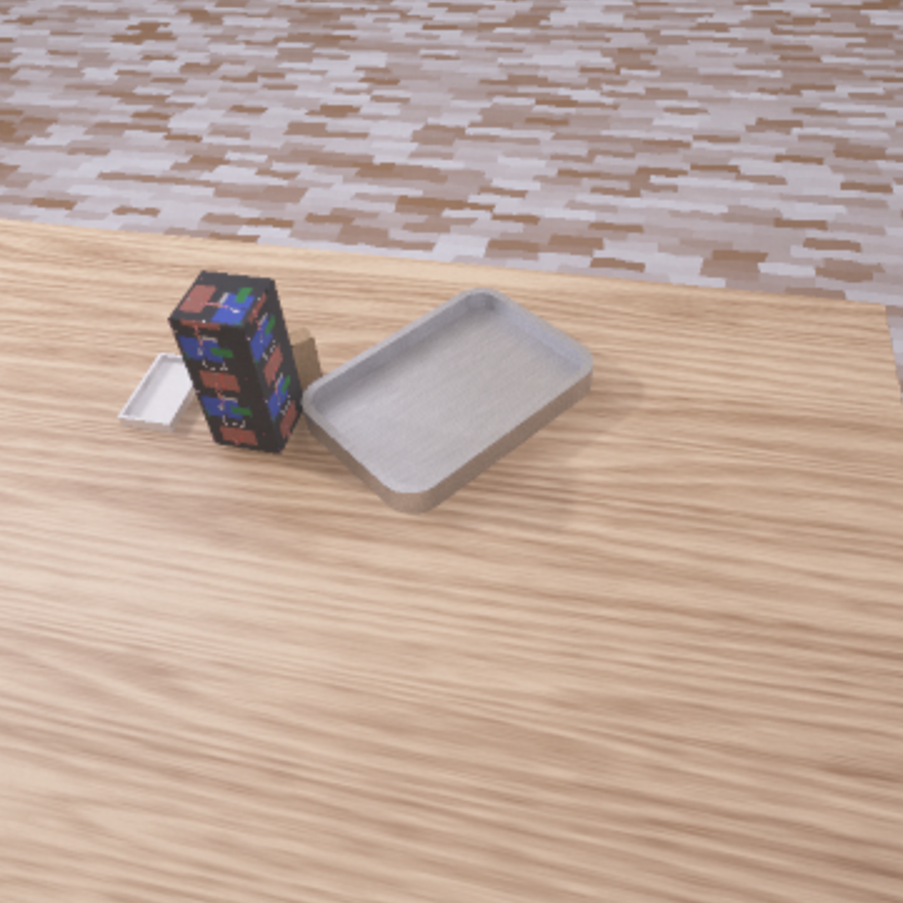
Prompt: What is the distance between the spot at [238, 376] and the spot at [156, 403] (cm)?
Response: ~14.4 cm

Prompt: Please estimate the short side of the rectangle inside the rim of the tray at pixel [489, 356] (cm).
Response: ~13.8 cm

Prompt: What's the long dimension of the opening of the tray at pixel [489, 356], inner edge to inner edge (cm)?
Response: ~20.3 cm

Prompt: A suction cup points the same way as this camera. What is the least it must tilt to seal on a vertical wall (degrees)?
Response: ~49 degrees

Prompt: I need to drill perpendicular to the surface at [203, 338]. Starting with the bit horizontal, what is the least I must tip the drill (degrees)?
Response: ~0 degrees

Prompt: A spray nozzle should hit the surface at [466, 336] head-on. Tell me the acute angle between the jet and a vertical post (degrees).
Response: ~0 degrees

